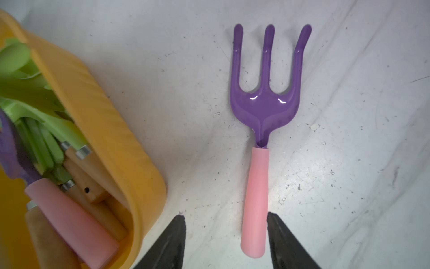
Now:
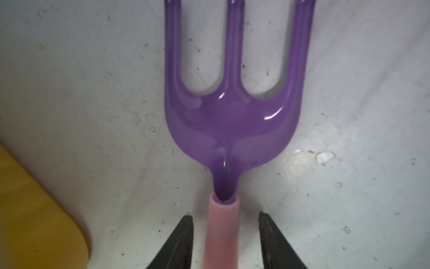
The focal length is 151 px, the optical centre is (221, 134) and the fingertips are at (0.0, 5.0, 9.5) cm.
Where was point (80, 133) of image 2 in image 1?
[174, 116]
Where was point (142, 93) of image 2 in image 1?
[215, 93]
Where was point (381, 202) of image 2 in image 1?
[349, 153]
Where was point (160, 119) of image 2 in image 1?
[223, 107]
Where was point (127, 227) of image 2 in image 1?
[194, 178]
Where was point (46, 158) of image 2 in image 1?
[149, 132]
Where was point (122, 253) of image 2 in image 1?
[186, 199]
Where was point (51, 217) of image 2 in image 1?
[151, 167]
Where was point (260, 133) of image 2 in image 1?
[279, 112]
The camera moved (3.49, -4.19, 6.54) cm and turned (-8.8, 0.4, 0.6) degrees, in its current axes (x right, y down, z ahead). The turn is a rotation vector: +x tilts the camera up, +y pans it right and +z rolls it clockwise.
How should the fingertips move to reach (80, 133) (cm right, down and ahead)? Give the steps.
In image 1: (174, 116)
Lens distortion: small
With the camera's turn undone = (174, 116) rotated by (8.8, -0.4, -0.6) degrees = (171, 92)
Parallax in x = 171 − 80 = 91 px
Pixels from centre = 171 − 221 = -50 px
Depth = (focal length × move right − pixels from centre × move ahead) / parallax = (151 × 3.49 − (-50) × 6.54) / 91 = (526.99 − (-327)) / 91 = 853.99 / 91 = 9.4 cm
Right of the camera = (x − centre x) × depth / focal length = (80 − 221) × 9.4 / 151 = -8.8 cm
Down from the camera = (y − centre y) × depth / focal length = (133 − 134) × 9.4 / 151 = -0.1 cm
From the fingertips = (right, down, depth) − fingertips = (-8.8, -0.1, 9.4) − (0.0, 5.0, 9.5) = (-8.8, -5.1, -0.1) cm
If I closed now, would that point be between the fingertips? no
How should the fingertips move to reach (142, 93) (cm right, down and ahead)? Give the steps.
In image 1: (215, 93)
Lens distortion: small
With the camera's turn undone = (215, 93) rotated by (8.8, -0.4, -0.6) degrees = (213, 67)
Parallax in x = 213 − 142 = 71 px
Pixels from centre = 213 − 221 = -8 px
Depth = (focal length × move right − pixels from centre × move ahead) / parallax = (151 × 3.49 − (-8) × 6.54) / 71 = (526.99 − (-52.32)) / 71 = 579.31 / 71 = 8.2 cm
Right of the camera = (x − centre x) × depth / focal length = (142 − 221) × 8.2 / 151 = -4.3 cm
Down from the camera = (y − centre y) × depth / focal length = (93 − 134) × 8.2 / 151 = -2.2 cm
From the fingertips = (right, down, depth) − fingertips = (-4.3, -2.2, 8.2) − (0.0, 5.0, 9.5) = (-4.3, -7.2, -1.3) cm
If I closed now, would that point be between the fingertips? no
